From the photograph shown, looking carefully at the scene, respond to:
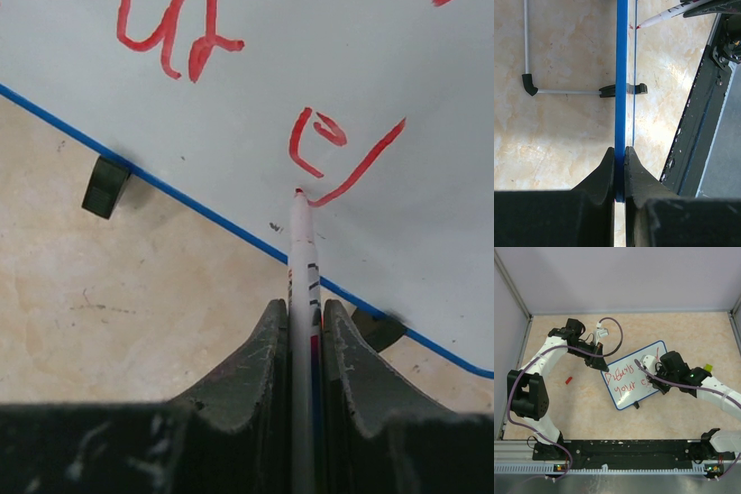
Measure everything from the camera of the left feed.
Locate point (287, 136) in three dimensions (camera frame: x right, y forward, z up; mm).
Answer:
(15, 176, 40)

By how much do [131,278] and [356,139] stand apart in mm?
148

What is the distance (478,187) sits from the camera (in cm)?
15.4

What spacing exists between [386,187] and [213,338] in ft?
0.44

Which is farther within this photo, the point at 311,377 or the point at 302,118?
the point at 302,118

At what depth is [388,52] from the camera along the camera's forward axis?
0.439 ft

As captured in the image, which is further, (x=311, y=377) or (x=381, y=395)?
(x=311, y=377)

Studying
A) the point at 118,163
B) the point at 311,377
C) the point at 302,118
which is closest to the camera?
the point at 311,377

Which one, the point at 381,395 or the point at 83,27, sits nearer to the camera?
the point at 381,395

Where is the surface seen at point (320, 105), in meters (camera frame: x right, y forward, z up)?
(0.025, 0.158, 0.047)

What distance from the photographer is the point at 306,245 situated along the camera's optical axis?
6.25 inches

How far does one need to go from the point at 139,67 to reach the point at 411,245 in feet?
0.40

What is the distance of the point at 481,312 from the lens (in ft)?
0.66

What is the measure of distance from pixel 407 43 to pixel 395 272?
0.10 metres

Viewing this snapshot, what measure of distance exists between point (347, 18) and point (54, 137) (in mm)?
171

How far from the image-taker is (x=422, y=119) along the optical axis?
14.5 centimetres

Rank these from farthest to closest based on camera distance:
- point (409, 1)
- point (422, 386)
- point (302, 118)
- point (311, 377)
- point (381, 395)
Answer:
1. point (422, 386)
2. point (302, 118)
3. point (409, 1)
4. point (311, 377)
5. point (381, 395)

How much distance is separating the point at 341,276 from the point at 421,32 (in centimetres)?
12.2

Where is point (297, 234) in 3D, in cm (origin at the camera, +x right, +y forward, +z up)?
(1.8, 16.4, 0.4)

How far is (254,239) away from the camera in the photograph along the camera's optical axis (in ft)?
0.76

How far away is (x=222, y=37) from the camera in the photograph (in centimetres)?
15.7

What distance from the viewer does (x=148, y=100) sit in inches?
7.58

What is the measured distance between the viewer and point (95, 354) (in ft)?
0.89
